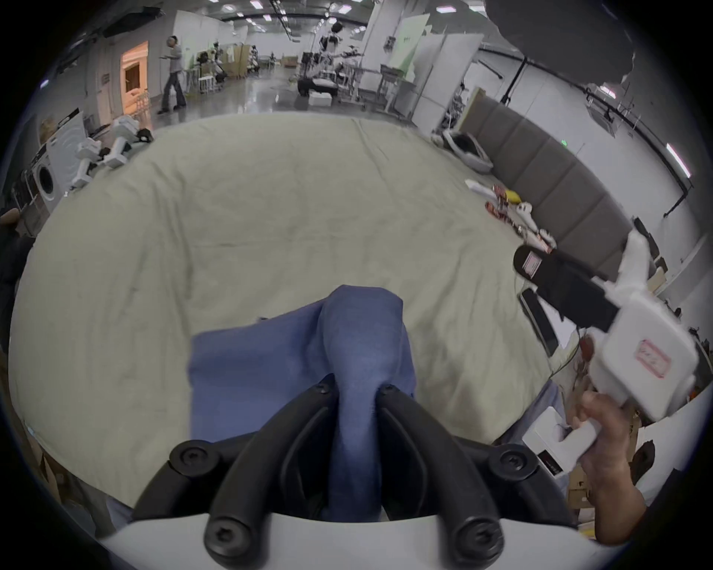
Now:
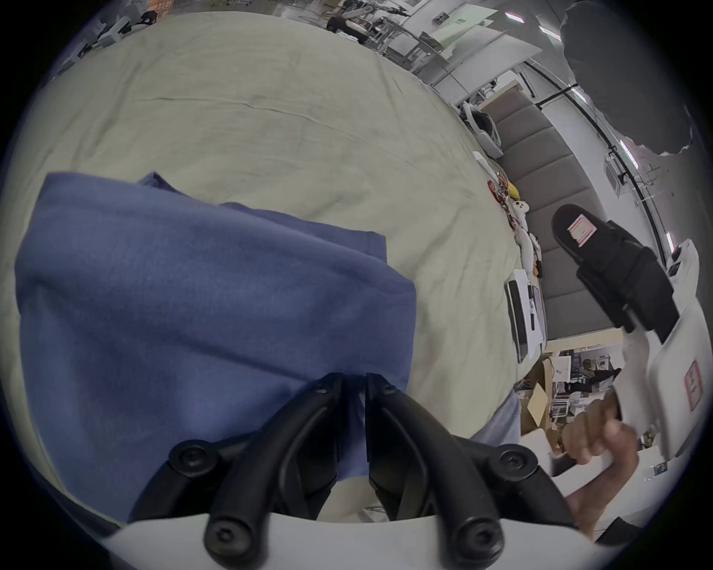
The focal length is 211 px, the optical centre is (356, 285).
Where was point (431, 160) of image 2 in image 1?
[428, 220]
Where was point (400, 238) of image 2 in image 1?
[416, 303]
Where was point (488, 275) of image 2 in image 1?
[498, 296]
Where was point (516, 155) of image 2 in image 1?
[505, 160]
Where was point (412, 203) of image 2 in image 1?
[420, 271]
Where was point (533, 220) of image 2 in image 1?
[540, 215]
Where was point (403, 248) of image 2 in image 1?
[419, 309]
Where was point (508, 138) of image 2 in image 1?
[492, 147]
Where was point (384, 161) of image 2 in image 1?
[392, 246]
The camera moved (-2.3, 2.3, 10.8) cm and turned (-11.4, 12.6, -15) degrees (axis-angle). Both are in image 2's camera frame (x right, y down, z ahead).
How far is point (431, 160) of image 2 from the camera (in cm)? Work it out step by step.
Match in image 1: (428, 220)
Lens distortion: too large to triangulate
Depth ≈ 29.2 cm
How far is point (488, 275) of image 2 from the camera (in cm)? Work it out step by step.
Match in image 1: (498, 296)
Lens distortion: too large to triangulate
Depth ≈ 29.3 cm
